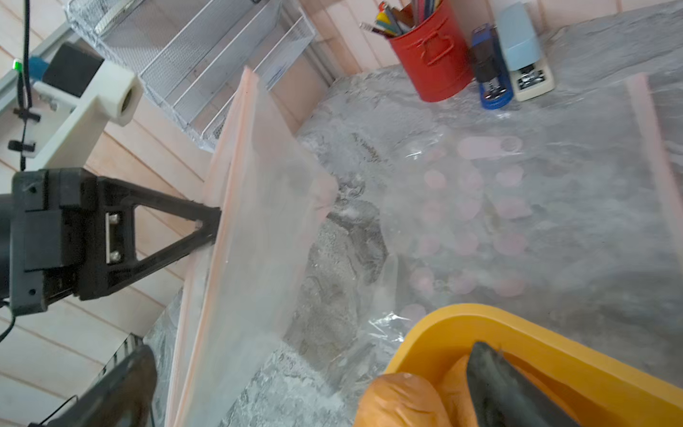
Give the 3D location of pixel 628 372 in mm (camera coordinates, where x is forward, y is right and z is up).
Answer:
(171, 134, -68)

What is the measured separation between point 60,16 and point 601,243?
812mm

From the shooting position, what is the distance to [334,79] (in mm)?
822

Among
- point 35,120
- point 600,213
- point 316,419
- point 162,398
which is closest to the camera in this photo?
point 35,120

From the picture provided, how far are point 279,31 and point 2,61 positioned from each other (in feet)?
1.610

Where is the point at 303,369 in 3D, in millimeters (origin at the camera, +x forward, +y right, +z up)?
(373, -44, -160)

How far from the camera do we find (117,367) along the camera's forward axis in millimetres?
82

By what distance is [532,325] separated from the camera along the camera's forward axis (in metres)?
0.203

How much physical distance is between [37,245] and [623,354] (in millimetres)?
344

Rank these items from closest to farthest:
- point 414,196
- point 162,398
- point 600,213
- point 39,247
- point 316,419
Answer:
1. point 39,247
2. point 600,213
3. point 316,419
4. point 414,196
5. point 162,398

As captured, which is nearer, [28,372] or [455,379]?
[455,379]

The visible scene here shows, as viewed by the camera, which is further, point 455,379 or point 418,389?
point 455,379

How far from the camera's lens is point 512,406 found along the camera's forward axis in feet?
0.275

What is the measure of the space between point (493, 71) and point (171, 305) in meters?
0.676

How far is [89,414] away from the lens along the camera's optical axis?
0.069 meters

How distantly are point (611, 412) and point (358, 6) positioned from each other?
25.74 inches

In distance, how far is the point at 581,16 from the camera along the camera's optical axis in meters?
0.422

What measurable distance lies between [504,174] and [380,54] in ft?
1.458

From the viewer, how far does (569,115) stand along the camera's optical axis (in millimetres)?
351

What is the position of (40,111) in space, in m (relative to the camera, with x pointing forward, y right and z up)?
(0.184, -0.193, 0.060)

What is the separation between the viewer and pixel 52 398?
2.024ft

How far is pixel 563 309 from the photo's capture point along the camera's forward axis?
26.5 cm

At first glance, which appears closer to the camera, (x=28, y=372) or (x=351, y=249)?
(x=351, y=249)
